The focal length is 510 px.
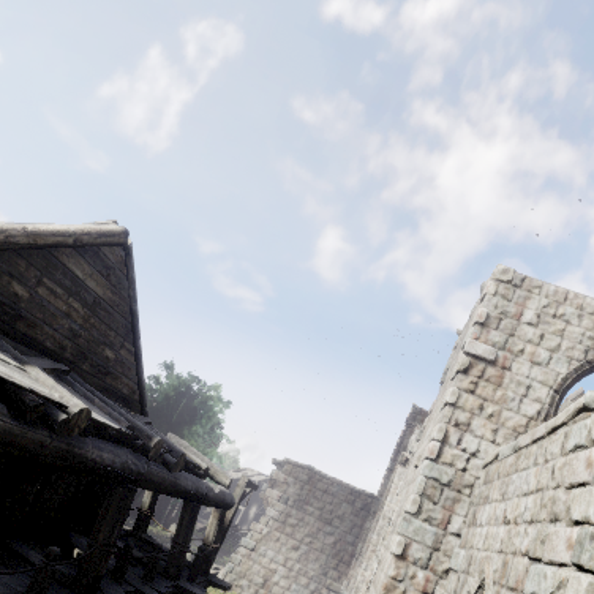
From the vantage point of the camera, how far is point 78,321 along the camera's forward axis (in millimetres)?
10216

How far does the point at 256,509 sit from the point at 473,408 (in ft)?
240

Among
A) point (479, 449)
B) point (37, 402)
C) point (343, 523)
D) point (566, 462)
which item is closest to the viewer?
point (566, 462)

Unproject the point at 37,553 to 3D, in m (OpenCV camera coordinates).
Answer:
(-4.52, 4.54, 8.74)

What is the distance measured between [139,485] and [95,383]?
2.86 metres

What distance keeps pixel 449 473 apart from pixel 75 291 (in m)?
8.32

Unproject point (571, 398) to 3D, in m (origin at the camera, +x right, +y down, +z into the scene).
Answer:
(8.99, 3.40, 15.86)

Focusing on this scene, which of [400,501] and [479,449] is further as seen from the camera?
[400,501]

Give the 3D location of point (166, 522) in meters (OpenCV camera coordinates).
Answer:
(-11.27, 19.90, 43.30)

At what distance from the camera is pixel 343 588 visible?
2055cm

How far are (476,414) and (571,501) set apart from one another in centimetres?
577

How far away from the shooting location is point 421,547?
9.60m

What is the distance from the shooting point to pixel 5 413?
19.2ft

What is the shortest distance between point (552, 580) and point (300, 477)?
20.5 m

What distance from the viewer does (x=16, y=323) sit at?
8877mm

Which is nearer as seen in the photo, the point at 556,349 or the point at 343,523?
the point at 556,349

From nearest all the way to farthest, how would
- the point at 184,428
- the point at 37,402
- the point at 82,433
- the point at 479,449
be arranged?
the point at 37,402, the point at 82,433, the point at 479,449, the point at 184,428

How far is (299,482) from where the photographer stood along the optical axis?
24058 millimetres

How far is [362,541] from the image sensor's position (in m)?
21.4

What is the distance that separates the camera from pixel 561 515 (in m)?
5.22

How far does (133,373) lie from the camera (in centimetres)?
1242

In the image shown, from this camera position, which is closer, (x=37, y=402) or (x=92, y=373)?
(x=37, y=402)

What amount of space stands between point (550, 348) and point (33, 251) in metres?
10.6
